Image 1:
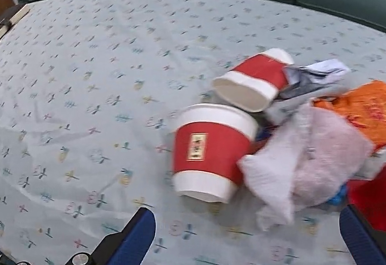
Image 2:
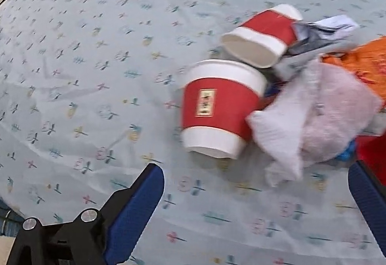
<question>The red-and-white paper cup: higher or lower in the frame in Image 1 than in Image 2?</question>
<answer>lower</answer>
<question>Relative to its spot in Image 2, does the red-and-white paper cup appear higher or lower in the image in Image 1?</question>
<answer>lower</answer>
